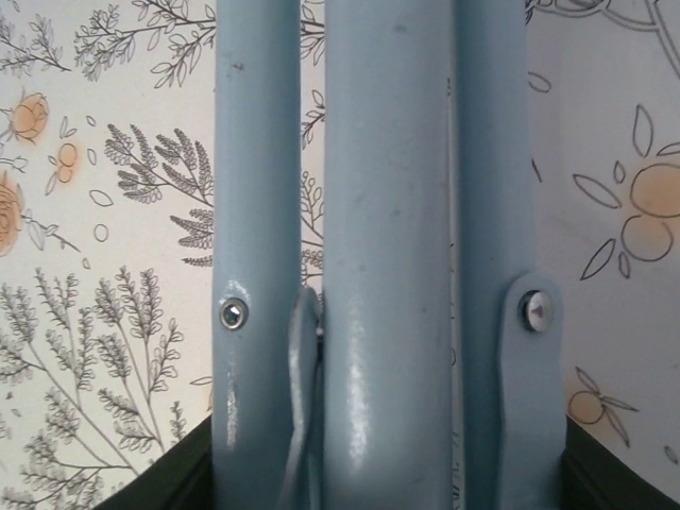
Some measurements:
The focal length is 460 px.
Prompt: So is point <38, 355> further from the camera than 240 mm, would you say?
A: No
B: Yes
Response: A

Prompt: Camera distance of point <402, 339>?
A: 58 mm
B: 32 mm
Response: A

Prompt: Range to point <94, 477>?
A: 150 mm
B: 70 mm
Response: A

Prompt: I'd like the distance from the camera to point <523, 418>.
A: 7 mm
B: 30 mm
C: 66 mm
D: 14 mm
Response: C

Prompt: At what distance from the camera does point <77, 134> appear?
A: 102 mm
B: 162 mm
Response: B

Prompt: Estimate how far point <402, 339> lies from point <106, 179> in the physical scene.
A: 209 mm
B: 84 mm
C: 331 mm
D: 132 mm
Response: D

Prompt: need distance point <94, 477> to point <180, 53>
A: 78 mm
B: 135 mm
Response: B

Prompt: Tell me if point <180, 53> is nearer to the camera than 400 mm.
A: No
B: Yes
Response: B

